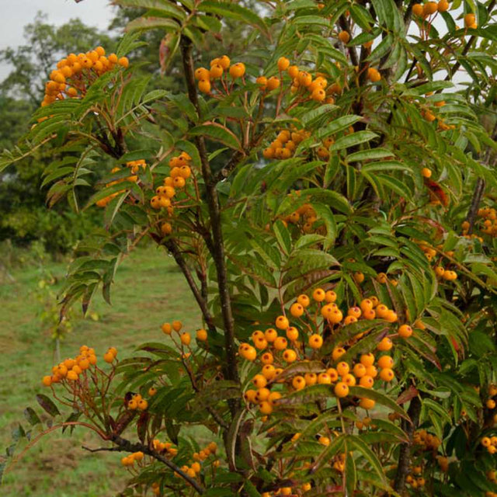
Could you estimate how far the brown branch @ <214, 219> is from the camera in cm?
Around 58.7 cm.
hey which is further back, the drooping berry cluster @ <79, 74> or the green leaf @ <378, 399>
The drooping berry cluster.
